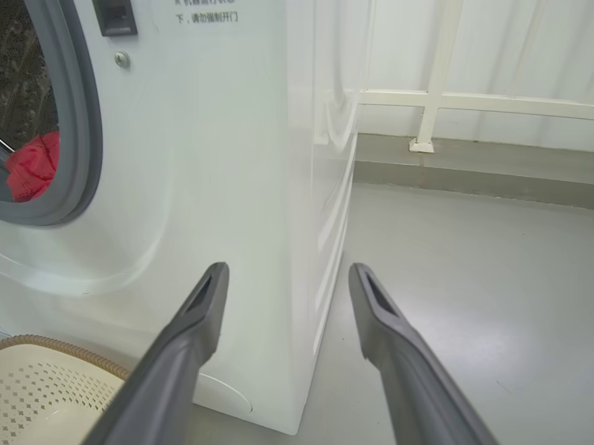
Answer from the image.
the white railing at (439, 99) depth value = 99.6 cm
depth of pixel (573, 75) = 93.9 cm
distance between the white railing at (439, 99) and pixel (154, 136) = 101.7 cm
sensor-to-pixel (541, 226) distance = 86.8 cm
pixel (154, 136) behind pixel (222, 89) (depth) = 4.5 cm
direct distance pixel (222, 89)–pixel (573, 75) = 122.4 cm
camera range to pixel (155, 230) = 23.9 cm
pixel (185, 228) depth estimate = 20.9 cm
